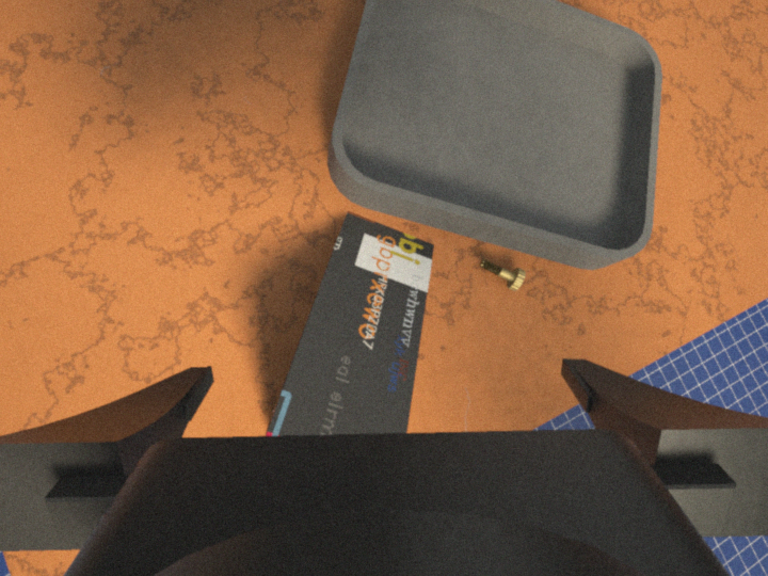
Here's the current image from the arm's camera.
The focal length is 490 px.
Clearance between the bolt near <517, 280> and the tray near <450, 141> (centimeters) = 1.2
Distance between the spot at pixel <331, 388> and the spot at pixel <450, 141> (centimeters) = 15.4
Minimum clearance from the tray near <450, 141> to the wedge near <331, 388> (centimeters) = 0.5
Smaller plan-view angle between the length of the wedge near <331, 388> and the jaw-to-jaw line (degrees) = 71
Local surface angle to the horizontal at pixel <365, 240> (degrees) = 28
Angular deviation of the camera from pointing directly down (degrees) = 18
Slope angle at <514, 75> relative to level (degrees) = 0
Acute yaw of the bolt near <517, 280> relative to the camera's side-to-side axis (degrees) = 23
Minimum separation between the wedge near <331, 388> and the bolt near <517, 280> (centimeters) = 2.5
